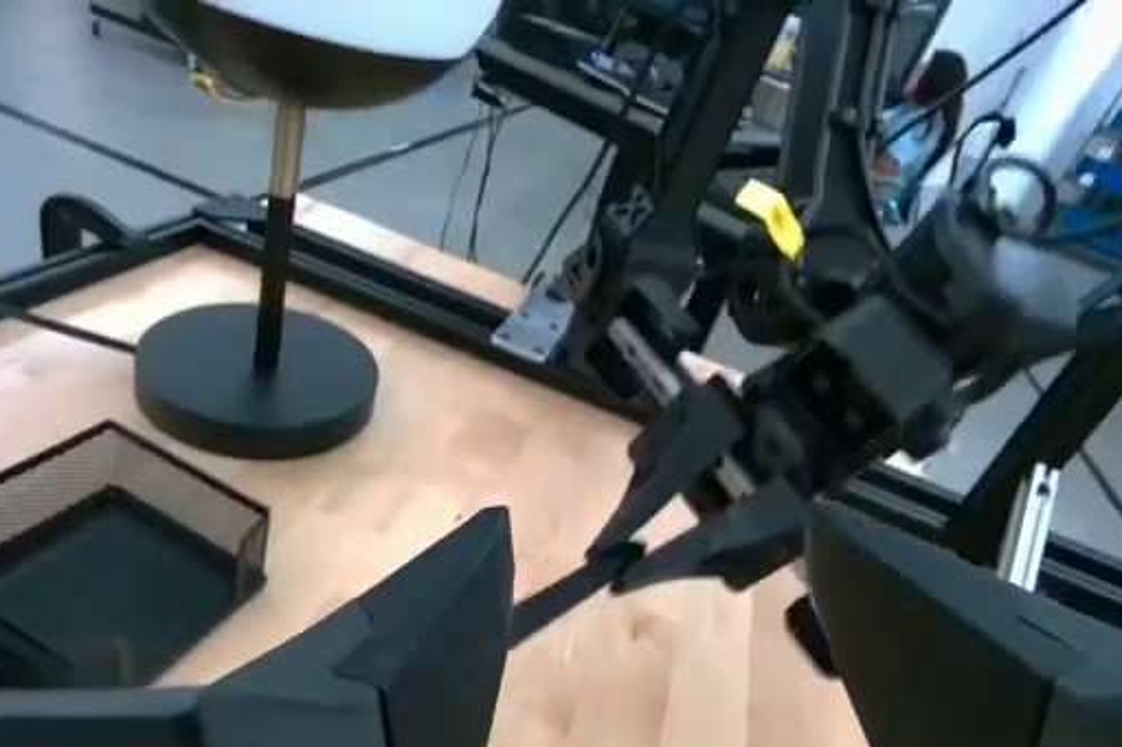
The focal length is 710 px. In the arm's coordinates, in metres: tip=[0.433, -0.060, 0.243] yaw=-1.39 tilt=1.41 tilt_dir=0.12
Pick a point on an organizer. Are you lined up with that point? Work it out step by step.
Organizer: pixel (80, 563)
Where the gripper would land if lowered straight down: below the picture
Offset right in the picture ≈ -0.187 m
Offset up in the picture ≈ 0.172 m
Picture right, in the arm's axes = (cos(yaw), sin(yaw)) = (cos(-1.39), sin(-1.39)) = (0.180, -0.984)
Picture up, in the arm's axes = (-sin(yaw), cos(yaw)) = (0.984, 0.180)
Move = offset right × picture right + offset up × picture up = -0.187 × (0.180, -0.984) + 0.172 × (0.984, 0.180) = (0.136, 0.215) m
Target = tip + move = (0.433, -0.060) + (0.136, 0.215) = (0.569, 0.155) m
Distance to move = √(0.136² + 0.215²) = 0.254 m
Lined up (within 0.02 m)? 0.254 ≥ 0.02, so no
